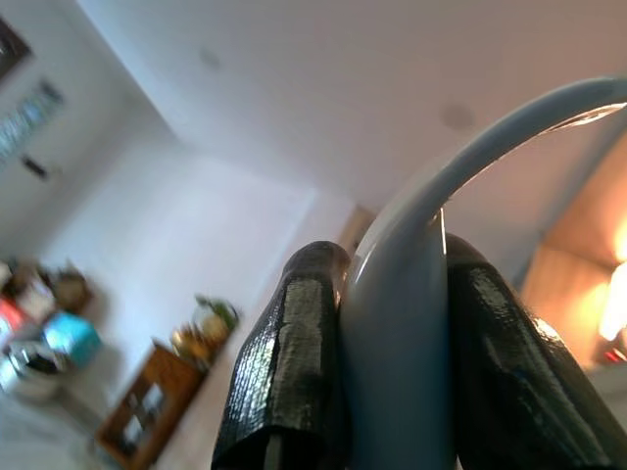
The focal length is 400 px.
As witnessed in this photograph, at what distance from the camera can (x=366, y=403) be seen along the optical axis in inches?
2.61

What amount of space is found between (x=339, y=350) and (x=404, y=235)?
0.075ft

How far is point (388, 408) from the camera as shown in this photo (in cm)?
6.6

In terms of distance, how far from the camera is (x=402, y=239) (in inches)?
2.75

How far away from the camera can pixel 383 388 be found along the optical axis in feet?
0.216

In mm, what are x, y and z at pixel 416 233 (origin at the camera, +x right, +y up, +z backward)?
(18, -1, -71)

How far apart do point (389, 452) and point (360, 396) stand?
1.0 cm

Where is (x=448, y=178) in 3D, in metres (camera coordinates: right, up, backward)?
(0.024, 0.009, -0.070)

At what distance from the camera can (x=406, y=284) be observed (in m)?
0.067

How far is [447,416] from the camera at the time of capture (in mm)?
66

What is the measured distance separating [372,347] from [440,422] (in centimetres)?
1.7

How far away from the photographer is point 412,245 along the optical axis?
0.069m

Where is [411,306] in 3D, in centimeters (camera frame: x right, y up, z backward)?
(1.7, -1.3, -6.7)

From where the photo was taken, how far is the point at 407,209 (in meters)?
0.074

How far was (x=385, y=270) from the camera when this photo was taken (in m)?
0.067
